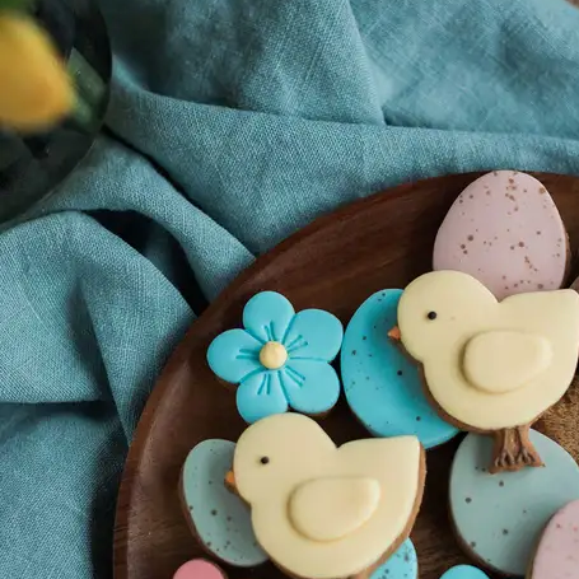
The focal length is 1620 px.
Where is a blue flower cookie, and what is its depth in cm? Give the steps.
Location: (279, 358)
Opposite edges: (208, 348), (335, 370)
Size in the image = sqrt((335 - 208)**2 + (370 - 348)**2) = 129 px
Physical size ~ 4.9 cm
Depth = focal length * physical size / size in the image = 1620 * 4.9 / 129 = 61.5 cm
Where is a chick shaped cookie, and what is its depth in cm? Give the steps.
Location: (328, 504)
Opposite edges: (252, 425), (384, 560)
Size in the image = sqrt((384 - 252)**2 + (560 - 425)**2) = 189 px
Physical size ~ 6.7 cm
Depth = focal length * physical size / size in the image = 1620 * 6.7 / 189 = 57.4 cm
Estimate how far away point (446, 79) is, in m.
0.701
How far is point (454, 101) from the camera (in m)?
0.702
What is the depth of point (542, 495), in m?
0.597
